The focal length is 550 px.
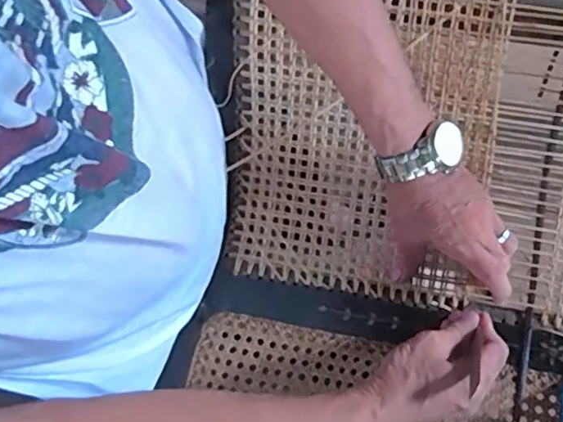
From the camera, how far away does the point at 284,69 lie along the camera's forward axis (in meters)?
0.56

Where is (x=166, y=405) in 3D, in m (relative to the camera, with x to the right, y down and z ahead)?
(-0.075, 0.133, 0.397)

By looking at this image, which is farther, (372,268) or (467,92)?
(372,268)

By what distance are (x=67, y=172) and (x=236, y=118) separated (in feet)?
0.99

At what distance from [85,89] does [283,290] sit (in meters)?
0.31

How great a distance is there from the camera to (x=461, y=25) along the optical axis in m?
0.48

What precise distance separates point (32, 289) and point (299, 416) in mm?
188

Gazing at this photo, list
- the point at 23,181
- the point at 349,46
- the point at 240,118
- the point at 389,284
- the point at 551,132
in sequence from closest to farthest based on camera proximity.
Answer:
1. the point at 23,181
2. the point at 349,46
3. the point at 551,132
4. the point at 389,284
5. the point at 240,118

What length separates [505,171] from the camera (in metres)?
0.49

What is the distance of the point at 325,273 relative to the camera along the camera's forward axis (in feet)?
1.85

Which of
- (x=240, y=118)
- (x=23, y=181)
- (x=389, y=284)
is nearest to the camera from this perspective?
(x=23, y=181)

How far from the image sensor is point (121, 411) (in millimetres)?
386

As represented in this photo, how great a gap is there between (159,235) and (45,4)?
5.52 inches

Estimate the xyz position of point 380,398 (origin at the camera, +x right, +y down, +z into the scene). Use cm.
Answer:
(7.6, 14.5, 41.3)

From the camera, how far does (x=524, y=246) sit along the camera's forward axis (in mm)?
489

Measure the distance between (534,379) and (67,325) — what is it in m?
0.39

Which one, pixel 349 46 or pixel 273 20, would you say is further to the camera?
pixel 273 20

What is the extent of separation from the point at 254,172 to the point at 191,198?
0.20 m

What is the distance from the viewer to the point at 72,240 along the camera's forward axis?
34.6cm

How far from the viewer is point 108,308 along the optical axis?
424 mm

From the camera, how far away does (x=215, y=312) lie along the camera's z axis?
59.3cm

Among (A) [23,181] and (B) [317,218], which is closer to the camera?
(A) [23,181]

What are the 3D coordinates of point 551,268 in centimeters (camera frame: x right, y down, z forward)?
(25.4, 5.4, 48.0)
